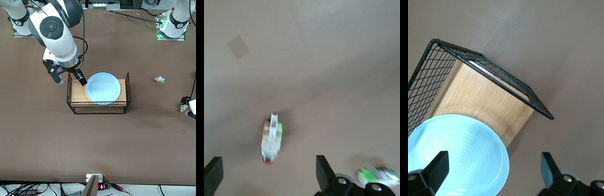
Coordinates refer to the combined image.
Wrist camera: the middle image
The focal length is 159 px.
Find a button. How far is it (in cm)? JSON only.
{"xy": [270, 141], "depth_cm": 25.6}
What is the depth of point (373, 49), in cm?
24.9
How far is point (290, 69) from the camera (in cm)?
25.4
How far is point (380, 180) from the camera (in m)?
0.28
